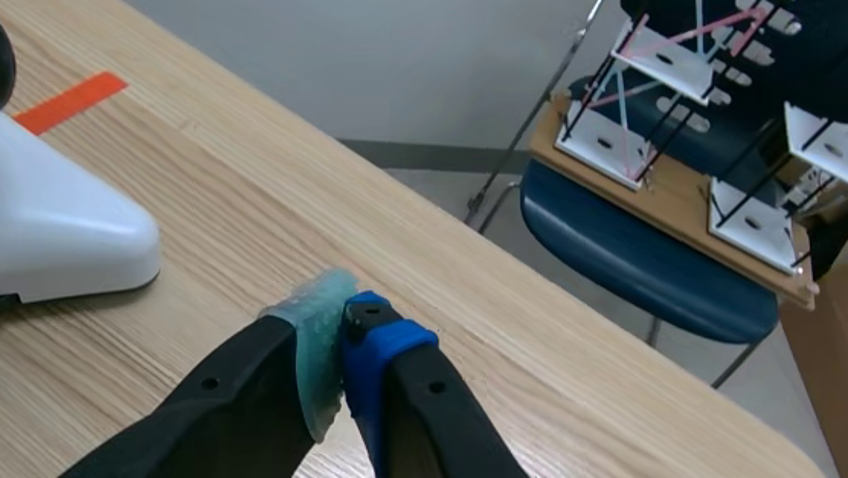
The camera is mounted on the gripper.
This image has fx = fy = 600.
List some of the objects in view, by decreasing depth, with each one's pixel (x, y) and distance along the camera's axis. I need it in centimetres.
white plastic device base: [600, 142]; 98.6 cm
white plastic device base: [760, 229]; 97.9 cm
wooden board: [673, 199]; 97.6 cm
dark blue chair: [638, 263]; 89.8 cm
white plastic device base: [687, 72]; 87.3 cm
orange tape strip: [38, 119]; 36.6 cm

